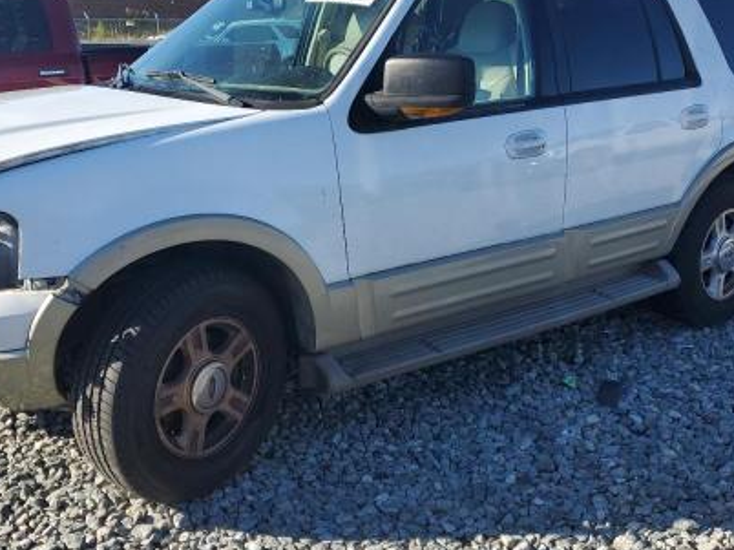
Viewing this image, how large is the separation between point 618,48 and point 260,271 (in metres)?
2.15

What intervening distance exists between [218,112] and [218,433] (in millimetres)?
1200

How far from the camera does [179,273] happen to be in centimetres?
313

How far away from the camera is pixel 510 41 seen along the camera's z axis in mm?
4053

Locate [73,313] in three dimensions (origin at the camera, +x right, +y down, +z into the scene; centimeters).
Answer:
(-96, 13, 291)

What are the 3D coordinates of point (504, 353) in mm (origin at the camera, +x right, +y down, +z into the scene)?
(700, 399, 4717)

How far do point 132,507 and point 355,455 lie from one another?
0.92 meters

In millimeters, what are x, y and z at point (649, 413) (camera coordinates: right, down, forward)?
(1256, 617, 4186)

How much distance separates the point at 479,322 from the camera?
4.09 m

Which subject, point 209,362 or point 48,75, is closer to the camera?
point 209,362

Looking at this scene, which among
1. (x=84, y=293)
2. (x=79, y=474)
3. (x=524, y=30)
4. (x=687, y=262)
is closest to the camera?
(x=84, y=293)

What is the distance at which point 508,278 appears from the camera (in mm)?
4052

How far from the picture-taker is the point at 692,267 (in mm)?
5006

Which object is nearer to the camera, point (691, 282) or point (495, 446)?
point (495, 446)

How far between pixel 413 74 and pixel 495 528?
64.9 inches

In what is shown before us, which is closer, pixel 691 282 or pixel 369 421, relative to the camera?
pixel 369 421

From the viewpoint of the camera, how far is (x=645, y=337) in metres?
5.08

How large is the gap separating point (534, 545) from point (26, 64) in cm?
636

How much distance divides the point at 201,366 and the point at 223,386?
0.13 metres

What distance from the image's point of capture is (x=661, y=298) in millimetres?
5193

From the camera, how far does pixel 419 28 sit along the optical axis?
12.2 feet

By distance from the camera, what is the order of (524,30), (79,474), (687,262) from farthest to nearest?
(687,262) > (524,30) > (79,474)

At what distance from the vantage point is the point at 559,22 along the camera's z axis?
4.17 meters
